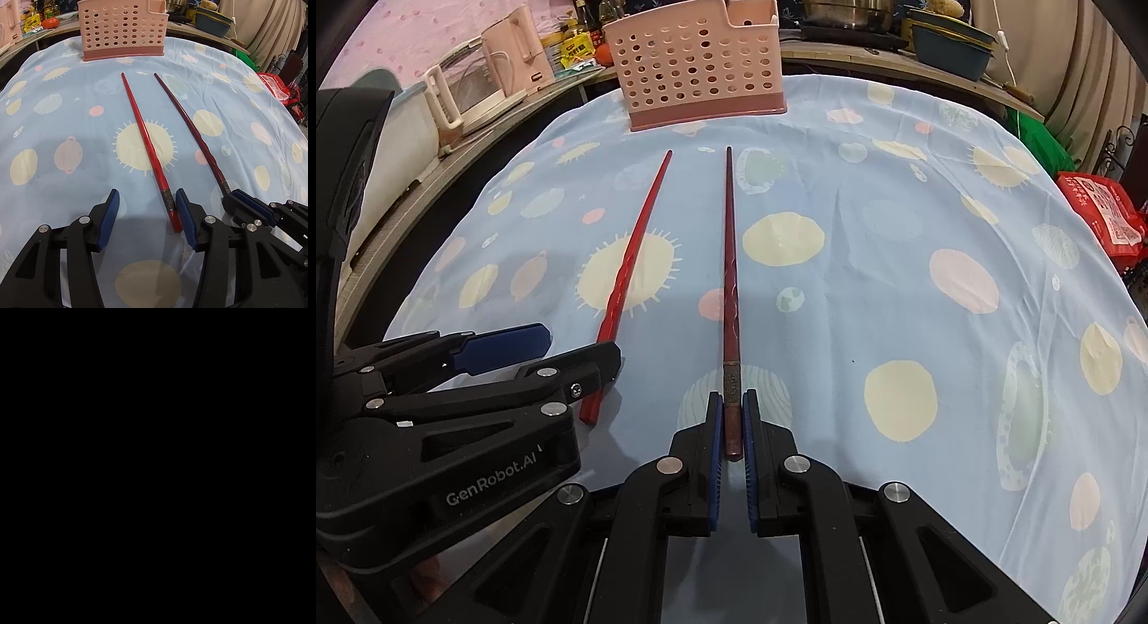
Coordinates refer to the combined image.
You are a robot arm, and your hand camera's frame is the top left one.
1. From the viewpoint of this shot, is the bright red chopstick at x=146, y=141 under 0.3 metres away?
Yes.
2. For this image, is the table at x=51, y=147 less than 0.3 metres away from the camera?
Yes.
3. Point x=68, y=260 — depth in meters? No need to be exact.
0.04
4. Which is the more distant of point x=135, y=215 and point x=105, y=75?
point x=105, y=75
